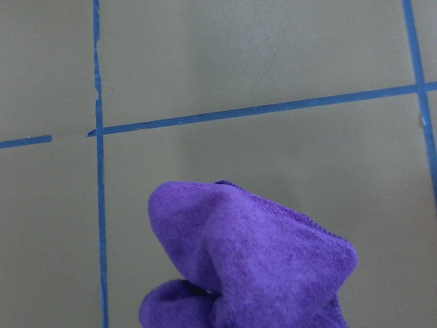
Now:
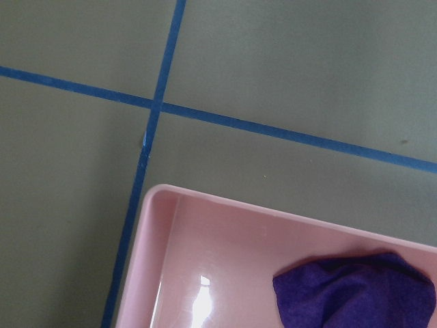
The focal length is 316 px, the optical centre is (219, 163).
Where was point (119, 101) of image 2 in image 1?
[385, 96]
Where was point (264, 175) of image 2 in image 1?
out of view
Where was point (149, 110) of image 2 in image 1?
[416, 94]
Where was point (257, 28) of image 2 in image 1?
out of view
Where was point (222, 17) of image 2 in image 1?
out of view
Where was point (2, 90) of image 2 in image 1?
[278, 123]
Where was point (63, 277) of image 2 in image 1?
[397, 264]
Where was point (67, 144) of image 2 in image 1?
[353, 147]
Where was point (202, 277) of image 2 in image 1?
out of view
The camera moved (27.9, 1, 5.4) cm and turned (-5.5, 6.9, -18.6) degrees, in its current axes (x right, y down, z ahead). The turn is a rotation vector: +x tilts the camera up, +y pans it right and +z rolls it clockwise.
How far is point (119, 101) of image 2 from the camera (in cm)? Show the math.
Match in image 1: (385, 96)
Lens distortion: small
Without the rotation = (385, 96) rotated by (5.5, -6.9, 18.6) degrees = (359, 118)
Disparity in x = 359 − 119 = 240 px
Pixels from centre = 359 − 219 = 140 px
Depth = (focal length × move right − pixels from centre × move ahead) ÷ disparity = (316 × 27.9 − 140 × 5.4) ÷ 240 = (8816.4 − 756) ÷ 240 = 8060.4 ÷ 240 = 33.6 cm
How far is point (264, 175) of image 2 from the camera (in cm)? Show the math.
Match in image 1: out of view, so can't triangulate
Depth by eye ≈ 32.9 cm
